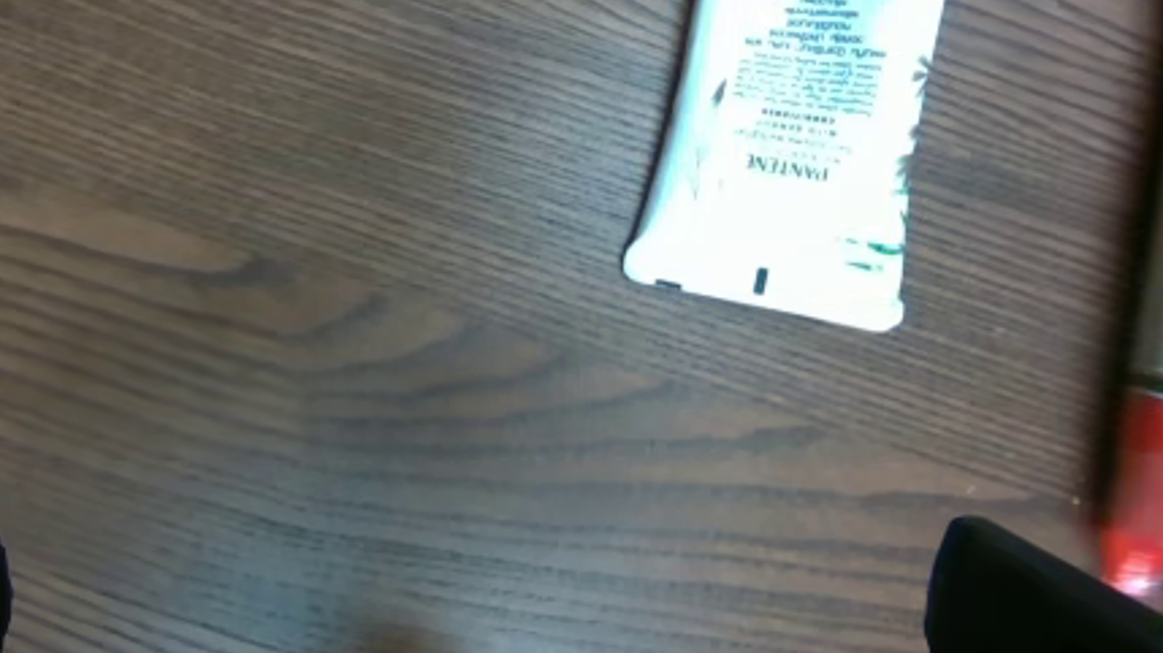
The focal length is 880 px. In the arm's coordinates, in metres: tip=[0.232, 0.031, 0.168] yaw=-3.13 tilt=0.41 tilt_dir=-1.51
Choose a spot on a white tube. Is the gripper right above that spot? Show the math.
White tube: pixel (803, 39)
Where the gripper would land: (461, 339)
Gap right in the image ≈ 0.090 m
Gap up in the image ≈ 0.086 m
Image right, in the arm's axes = (cos(yaw), sin(yaw)) = (cos(-3.13), sin(-3.13)) = (-1.000, -0.012)
Image up, in the arm's axes = (-sin(yaw), cos(yaw)) = (0.012, -1.000)
Move = gap right · image right + gap up · image up = 0.090 · (-1.000, -0.012) + 0.086 · (0.012, -1.000) = (-0.089, -0.087) m
New position = tip + move = (0.232, 0.031) + (-0.089, -0.087) = (0.143, -0.056) m
Distance to move = √((-0.089)² + (-0.087)²) = 0.124 m
Lined up (within 0.02 m)? 0.124 ≥ 0.02, so no
